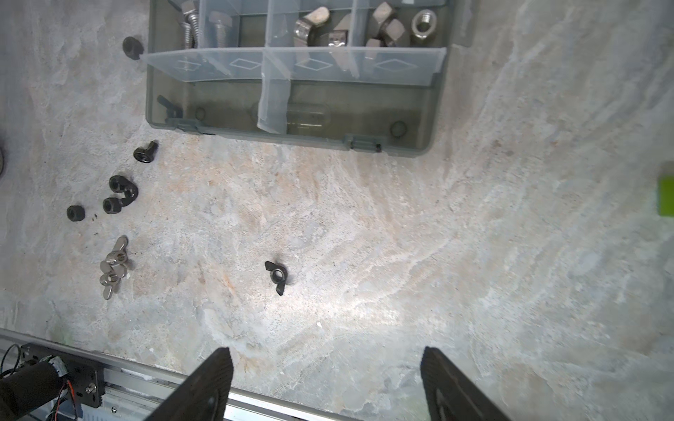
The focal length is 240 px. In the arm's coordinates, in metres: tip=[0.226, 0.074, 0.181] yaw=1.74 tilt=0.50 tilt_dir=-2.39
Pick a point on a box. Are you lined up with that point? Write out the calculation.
Box: pixel (364, 105)
Going straight down, the gripper lands at: (367, 267)
Error right in the picture ~ -0.003 m
Error up in the picture ~ 0.158 m
Picture right, in the arm's axes = (cos(yaw), sin(yaw)) = (cos(1.74), sin(1.74)) = (-0.168, 0.986)
Picture up, in the arm's axes = (-sin(yaw), cos(yaw)) = (-0.986, -0.168)
Move = error right * picture right + error up * picture up = -0.003 * (-0.168, 0.986) + 0.158 * (-0.986, -0.168) = (-0.155, -0.030) m
Goal = tip + move = (0.226, 0.074) + (-0.155, -0.030) = (0.071, 0.044) m
Length of the move = sqrt((-0.155)**2 + (-0.030)**2) = 0.158 m
Lined up (within 0.02 m)? 0.158 >= 0.02, so no
